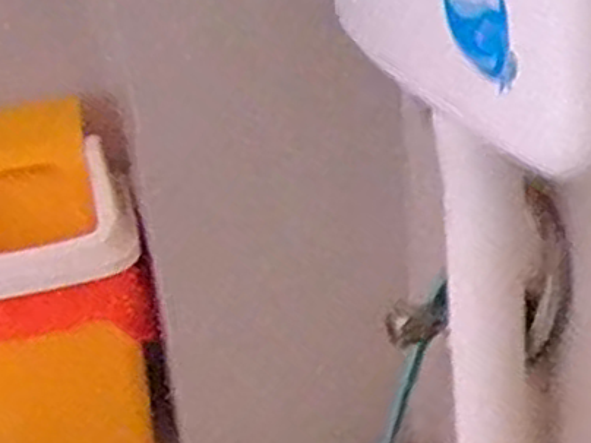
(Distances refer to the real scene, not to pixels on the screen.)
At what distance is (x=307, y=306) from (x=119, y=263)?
0.803 feet

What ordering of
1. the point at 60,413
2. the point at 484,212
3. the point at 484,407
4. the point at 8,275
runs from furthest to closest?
the point at 60,413, the point at 8,275, the point at 484,407, the point at 484,212

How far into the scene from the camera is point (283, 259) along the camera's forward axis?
1094mm

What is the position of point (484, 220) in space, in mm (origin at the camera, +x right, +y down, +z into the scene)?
(121, -1, 632)

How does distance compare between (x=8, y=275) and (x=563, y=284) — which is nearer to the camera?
(x=563, y=284)

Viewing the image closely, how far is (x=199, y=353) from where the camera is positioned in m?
1.08

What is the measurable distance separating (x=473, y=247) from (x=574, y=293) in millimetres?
79

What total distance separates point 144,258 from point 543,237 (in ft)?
1.50

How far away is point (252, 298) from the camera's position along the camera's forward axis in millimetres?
1082

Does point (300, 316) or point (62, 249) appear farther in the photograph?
point (300, 316)

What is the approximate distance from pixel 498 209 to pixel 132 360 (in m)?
0.52

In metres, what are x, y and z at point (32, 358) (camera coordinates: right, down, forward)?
(-0.271, 0.142, 0.975)

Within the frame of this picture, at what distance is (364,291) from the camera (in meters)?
1.10

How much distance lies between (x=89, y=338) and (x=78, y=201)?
0.16 metres

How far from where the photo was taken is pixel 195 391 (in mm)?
1081

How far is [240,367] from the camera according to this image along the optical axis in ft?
3.55

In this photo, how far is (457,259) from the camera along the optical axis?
648 mm

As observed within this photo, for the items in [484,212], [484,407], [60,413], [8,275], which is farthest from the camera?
[60,413]

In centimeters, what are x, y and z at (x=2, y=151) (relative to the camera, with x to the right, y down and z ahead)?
(-29.7, -7.1, 95.2)

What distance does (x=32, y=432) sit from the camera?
3.357 feet

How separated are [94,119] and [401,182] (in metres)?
0.35

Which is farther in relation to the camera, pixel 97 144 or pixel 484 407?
pixel 97 144

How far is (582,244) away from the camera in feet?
2.10
